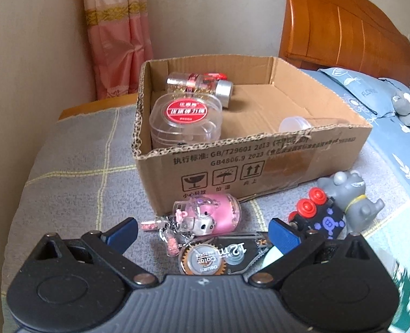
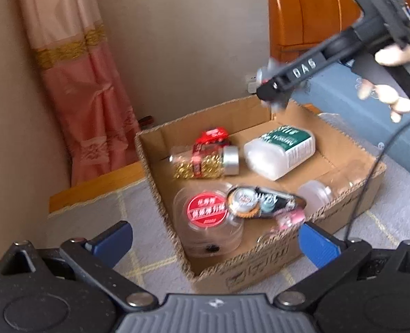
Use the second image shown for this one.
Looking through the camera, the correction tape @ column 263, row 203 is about 264 millimetres away.
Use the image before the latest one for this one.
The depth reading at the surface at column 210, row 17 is 828 millimetres.
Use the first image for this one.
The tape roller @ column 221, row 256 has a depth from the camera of 148 millimetres.
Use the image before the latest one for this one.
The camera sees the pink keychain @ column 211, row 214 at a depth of 158 millimetres.
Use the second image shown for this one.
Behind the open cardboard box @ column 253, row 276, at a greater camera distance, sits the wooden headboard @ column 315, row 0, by 657 millimetres.
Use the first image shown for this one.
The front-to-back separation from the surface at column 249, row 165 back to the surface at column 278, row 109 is 144 millimetres.
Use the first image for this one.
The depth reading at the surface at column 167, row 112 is 200 millimetres.
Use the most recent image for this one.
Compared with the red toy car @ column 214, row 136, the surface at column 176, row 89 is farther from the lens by 733 millimetres.
